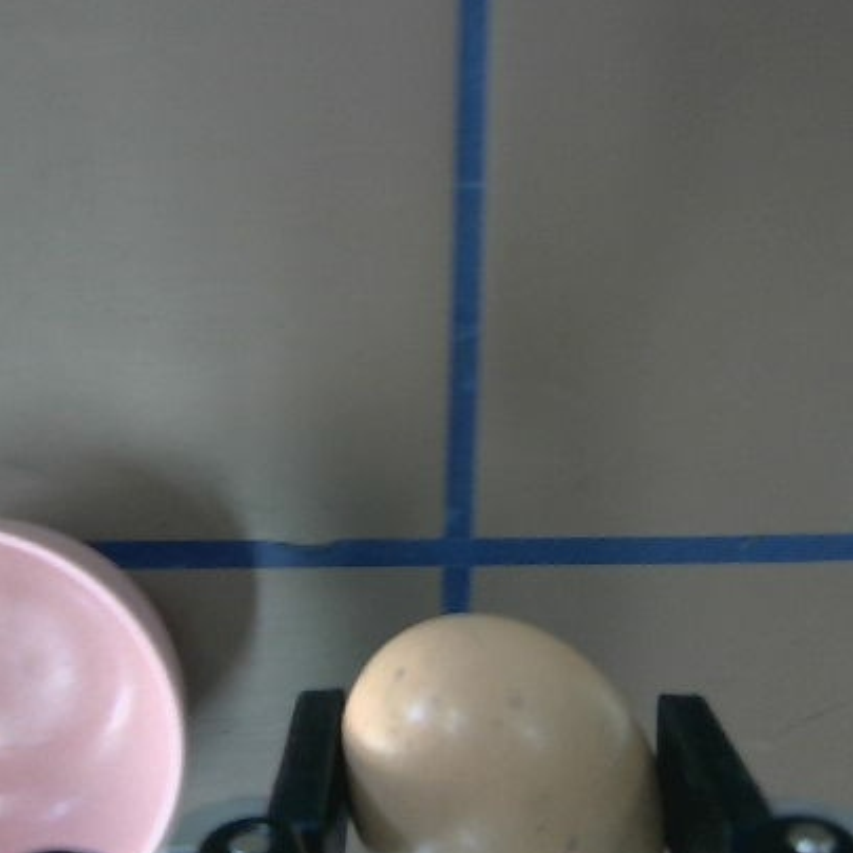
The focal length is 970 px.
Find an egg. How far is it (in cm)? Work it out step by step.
Position in the image: (496, 759)
Edges: (346, 758), (651, 758)
Size in the image = 651 - 346 = 305 px
Physical size ≈ 4.4 cm
Depth = focal length · physical size / size in the image = 970 · 4.4 / 305 = 14.0 cm
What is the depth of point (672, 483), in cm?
32.3
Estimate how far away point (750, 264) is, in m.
0.310
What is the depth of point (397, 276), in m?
0.307
